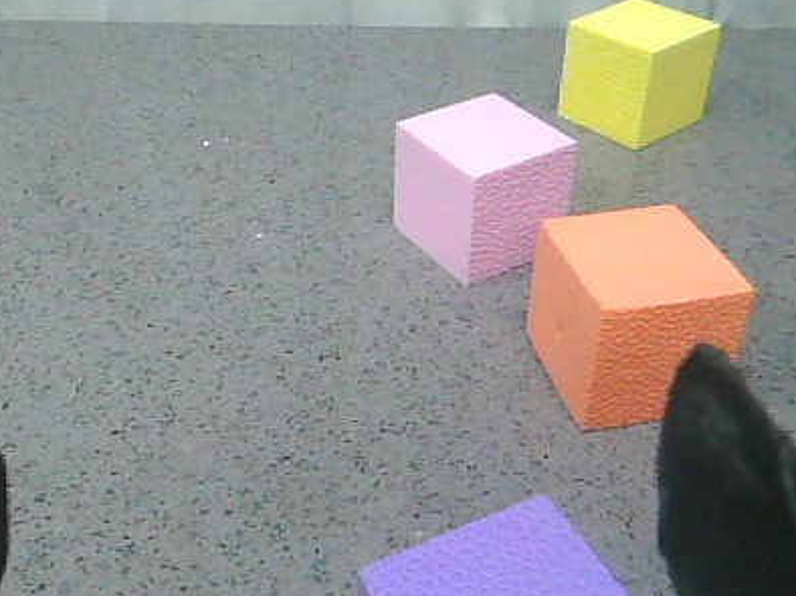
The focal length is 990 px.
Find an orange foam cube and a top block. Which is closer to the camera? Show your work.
Orange foam cube: at (633, 285), depth: about 36.1 cm
Top block: at (637, 55), depth: about 54.2 cm
Compare the depths: 36.1 < 54.2
Answer: orange foam cube
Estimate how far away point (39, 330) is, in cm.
43.5
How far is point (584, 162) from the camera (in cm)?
55.7
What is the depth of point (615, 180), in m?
0.54
